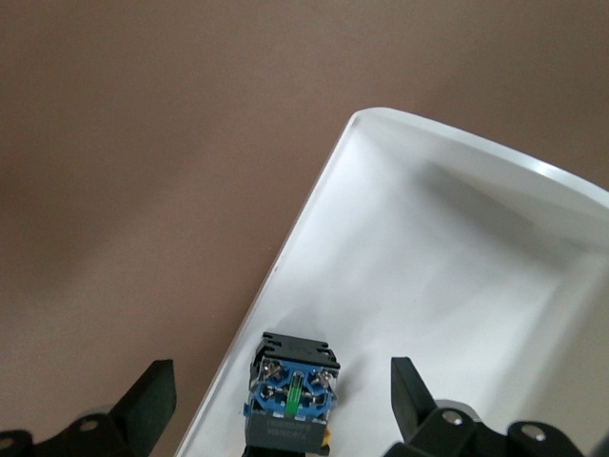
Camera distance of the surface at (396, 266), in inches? 7.4
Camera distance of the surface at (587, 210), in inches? 5.6
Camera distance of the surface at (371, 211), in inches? 7.2
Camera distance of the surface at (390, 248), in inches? 7.3
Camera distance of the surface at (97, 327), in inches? 14.8
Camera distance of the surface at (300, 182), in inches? 15.0
